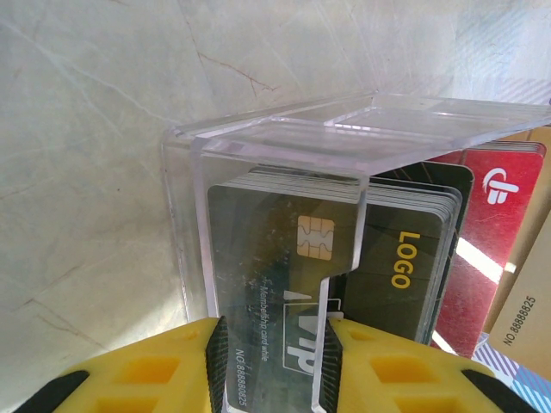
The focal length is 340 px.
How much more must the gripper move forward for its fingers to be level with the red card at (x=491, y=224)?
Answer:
0.6 inches.
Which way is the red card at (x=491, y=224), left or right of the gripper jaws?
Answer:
Right.
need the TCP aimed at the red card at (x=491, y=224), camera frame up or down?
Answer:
Up.
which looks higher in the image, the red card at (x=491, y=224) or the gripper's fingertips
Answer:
The red card at (x=491, y=224).
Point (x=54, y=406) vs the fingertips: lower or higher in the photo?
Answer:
Lower.
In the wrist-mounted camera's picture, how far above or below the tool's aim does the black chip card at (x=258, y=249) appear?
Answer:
1.0 inches up.
